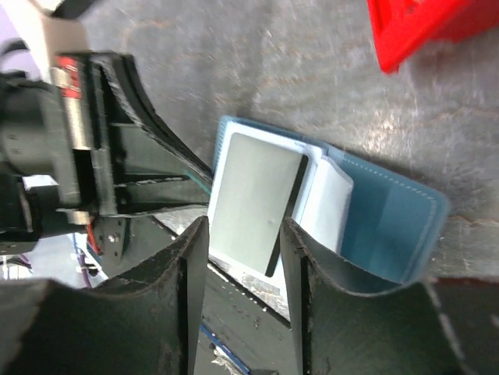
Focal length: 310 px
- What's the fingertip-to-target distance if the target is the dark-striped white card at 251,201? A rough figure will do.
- 0.05 metres
